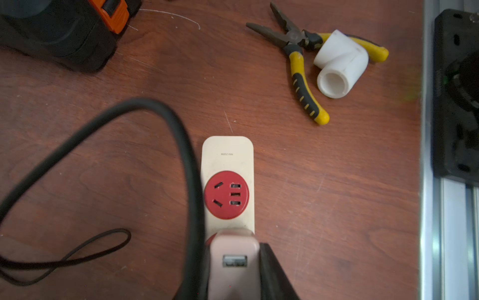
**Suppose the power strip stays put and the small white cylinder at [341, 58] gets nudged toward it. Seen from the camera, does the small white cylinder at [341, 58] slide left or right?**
left

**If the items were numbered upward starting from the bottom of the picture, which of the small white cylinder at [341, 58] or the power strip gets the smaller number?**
the power strip

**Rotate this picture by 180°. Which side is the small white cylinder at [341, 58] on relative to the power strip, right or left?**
left

